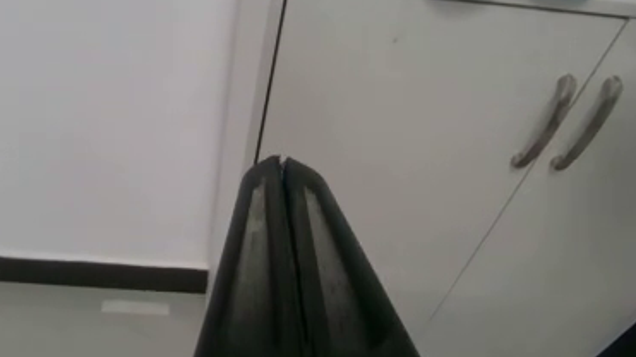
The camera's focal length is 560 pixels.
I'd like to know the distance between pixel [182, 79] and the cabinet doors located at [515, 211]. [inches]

The segment joining pixel [182, 79] and the cabinet doors located at [515, 211] has a length of 14.1 inches.

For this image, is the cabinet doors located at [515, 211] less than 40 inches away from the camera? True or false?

true

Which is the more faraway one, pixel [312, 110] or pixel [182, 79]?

Ranking pixel [312, 110] and pixel [182, 79] by depth, the farther comes out as pixel [182, 79].

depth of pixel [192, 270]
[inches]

The distance between the lens and pixel [192, 270] is 32.5 inches.

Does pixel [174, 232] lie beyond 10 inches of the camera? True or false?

true

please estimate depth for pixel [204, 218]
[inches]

From where the picture was taken, pixel [204, 218] is about 29.9 inches away.

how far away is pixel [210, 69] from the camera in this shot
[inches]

Seen from the camera, pixel [210, 69] lies at a depth of 23.7 inches.

